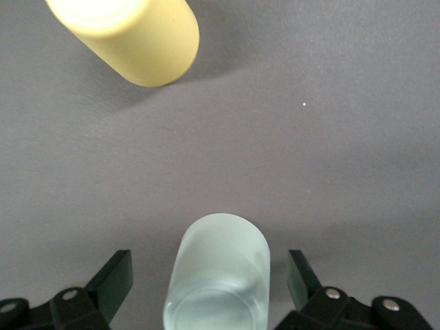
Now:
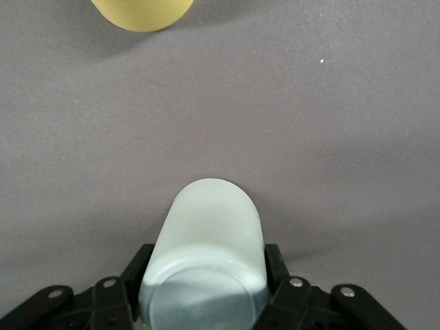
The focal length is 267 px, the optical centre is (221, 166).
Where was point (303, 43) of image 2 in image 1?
[287, 90]
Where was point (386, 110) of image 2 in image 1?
[362, 143]
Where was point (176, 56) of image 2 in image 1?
[181, 105]
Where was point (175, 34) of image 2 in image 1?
[179, 86]
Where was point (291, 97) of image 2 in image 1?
[280, 135]
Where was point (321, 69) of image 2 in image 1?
[303, 110]
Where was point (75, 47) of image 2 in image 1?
[98, 101]
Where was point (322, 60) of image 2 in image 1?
[304, 104]
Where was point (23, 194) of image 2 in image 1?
[57, 223]
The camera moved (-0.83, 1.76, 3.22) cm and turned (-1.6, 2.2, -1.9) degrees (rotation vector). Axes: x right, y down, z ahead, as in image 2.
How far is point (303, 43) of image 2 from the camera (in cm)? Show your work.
In image 1: (287, 90)
Lens distortion: small
Corrected for the turn = (287, 90) rotated by (1.6, -2.2, 1.9) degrees = (279, 85)
Shift in y = 85 - 43 = 42 px
Pixels from centre = 85 - 166 = -81 px
Depth = (focal length · move down - pixels from centre · move ahead) / shift = (267 · 1.76 - (-81) · 3.22) / 42 = (469.92 - (-260.82)) / 42 = 730.74 / 42 = 17.4 cm
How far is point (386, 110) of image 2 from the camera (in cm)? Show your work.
In image 1: (362, 143)
Lens distortion: small
Corrected for the turn = (362, 143) rotated by (1.6, -2.2, 1.9) degrees = (350, 140)
Shift in x = 350 - 386 = -36 px
Pixels from centre = 350 - 221 = 129 px
Depth = (focal length · move right - pixels from centre · move ahead) / shift = (267 · (-0.83) - 129 · 3.22) / (-36) = (-221.61 - 415.38) / (-36) = -636.99 / (-36) = 17.7 cm
